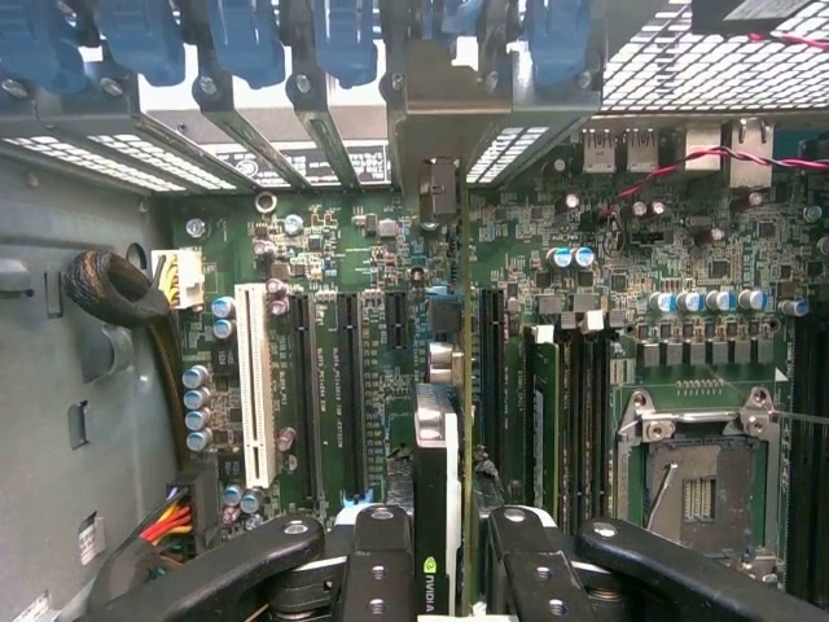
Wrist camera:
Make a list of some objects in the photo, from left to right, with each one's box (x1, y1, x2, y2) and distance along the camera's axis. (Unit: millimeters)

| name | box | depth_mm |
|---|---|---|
| blue plastic clip | [0, 0, 87, 95] | 95 |
| black braided cable | [65, 250, 188, 466] | 158 |
| blue plastic clip | [96, 0, 185, 87] | 96 |
| green motherboard | [168, 166, 825, 577] | 227 |
| blue plastic clip | [209, 0, 285, 88] | 95 |
| blue plastic clip | [313, 0, 377, 88] | 98 |
| blue plastic clip | [420, 0, 461, 58] | 104 |
| blue plastic clip | [525, 0, 592, 87] | 97 |
| green RAM module | [528, 341, 563, 521] | 206 |

